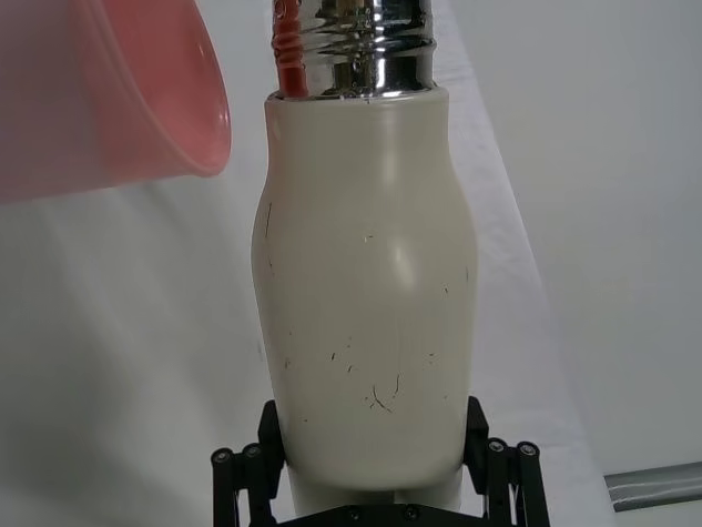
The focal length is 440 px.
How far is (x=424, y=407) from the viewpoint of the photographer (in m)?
0.136

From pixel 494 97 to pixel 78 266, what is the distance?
830 millimetres

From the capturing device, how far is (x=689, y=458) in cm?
66.8

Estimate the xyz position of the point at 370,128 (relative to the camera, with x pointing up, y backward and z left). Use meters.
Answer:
(0.032, -0.104, -0.005)

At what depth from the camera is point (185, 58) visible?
6.07 inches

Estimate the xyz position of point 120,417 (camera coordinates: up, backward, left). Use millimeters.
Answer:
(-60, -169, 90)

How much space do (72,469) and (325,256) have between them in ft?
0.380

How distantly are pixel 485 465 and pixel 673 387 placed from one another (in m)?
0.739

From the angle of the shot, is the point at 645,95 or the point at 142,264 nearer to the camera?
the point at 142,264

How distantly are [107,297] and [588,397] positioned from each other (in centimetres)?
75.3

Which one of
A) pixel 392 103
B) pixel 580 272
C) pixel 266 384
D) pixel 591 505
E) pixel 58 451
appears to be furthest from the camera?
pixel 580 272

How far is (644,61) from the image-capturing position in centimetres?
79.9

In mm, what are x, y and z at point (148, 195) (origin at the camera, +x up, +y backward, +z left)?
(35, -227, 105)

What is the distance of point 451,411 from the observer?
0.141 metres

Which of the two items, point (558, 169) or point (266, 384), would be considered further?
point (558, 169)

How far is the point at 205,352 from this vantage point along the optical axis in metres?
0.247

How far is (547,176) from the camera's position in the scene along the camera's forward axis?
2.651 feet

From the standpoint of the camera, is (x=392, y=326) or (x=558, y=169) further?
(x=558, y=169)

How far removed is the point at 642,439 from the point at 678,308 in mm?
224

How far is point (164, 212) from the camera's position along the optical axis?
240mm

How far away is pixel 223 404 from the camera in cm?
25.2

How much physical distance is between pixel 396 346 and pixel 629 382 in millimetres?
751

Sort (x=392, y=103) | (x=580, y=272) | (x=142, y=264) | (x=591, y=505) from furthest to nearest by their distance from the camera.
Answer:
(x=580, y=272), (x=591, y=505), (x=142, y=264), (x=392, y=103)
